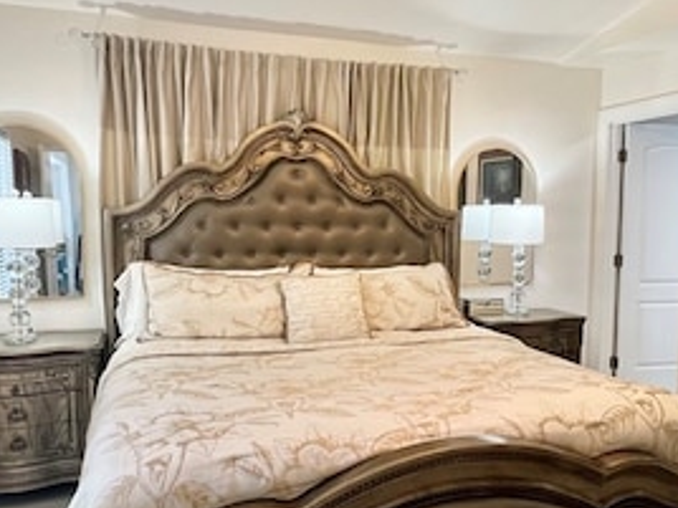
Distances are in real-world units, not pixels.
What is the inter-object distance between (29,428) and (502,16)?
3443mm

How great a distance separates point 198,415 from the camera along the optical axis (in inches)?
81.5

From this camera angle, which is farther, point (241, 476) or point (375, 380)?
point (375, 380)

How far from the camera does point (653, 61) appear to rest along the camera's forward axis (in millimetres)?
4447

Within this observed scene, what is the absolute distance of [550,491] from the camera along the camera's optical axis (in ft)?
6.50

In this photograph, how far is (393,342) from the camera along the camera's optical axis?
3.34m

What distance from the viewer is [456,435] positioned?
6.45ft

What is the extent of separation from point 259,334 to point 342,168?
125cm

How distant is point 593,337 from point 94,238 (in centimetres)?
352

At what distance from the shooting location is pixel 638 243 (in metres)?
4.97

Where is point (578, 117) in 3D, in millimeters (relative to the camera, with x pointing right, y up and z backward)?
(1745, 980, -4856)

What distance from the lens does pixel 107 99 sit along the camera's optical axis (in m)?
3.90

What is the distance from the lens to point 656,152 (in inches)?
195

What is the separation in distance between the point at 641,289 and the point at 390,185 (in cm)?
222

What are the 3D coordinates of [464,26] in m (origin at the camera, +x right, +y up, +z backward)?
(0.79, 1.40, -4.20)

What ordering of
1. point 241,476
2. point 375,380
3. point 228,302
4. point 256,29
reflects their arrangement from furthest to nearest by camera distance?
1. point 256,29
2. point 228,302
3. point 375,380
4. point 241,476

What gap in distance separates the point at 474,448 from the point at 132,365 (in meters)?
1.58

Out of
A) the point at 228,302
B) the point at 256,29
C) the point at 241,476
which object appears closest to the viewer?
the point at 241,476

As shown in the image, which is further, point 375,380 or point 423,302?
point 423,302

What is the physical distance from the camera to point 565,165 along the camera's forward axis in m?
4.84

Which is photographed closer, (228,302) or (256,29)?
(228,302)

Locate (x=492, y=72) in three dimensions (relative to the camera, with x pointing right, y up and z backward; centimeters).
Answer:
(107, 124, -465)

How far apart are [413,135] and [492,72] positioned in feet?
2.47
